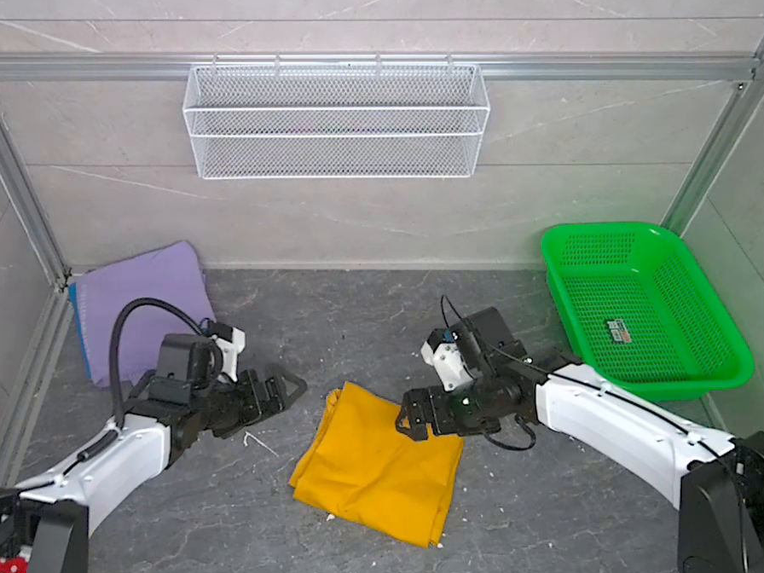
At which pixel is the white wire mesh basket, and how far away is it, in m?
(231, 134), 0.898 m
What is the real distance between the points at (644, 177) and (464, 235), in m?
0.329
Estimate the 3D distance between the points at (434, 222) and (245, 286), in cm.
38.4
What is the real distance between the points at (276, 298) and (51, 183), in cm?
45.3
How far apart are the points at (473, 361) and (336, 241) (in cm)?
54.2
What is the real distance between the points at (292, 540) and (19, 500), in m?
0.480
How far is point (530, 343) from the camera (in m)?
1.122
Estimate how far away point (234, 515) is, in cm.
91.7
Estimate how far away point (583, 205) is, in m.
1.155
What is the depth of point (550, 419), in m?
0.637
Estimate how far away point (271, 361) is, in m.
1.097
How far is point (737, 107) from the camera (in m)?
0.982
